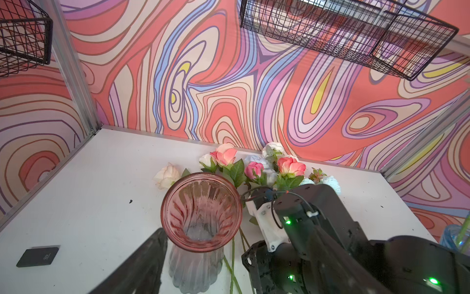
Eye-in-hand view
Q: Do I correct left or right to get aligned with the pink vase at (196, 269)?
A: left
Q: Check the wrist cam and decide if the hand goes up or down to aim at the pink vase at (196, 269).
A: down
Q: What's the approach-axis offset to the pink vase at (196, 269) from the fingertips? I need it in centimeters. Digits only.
A: 8.1
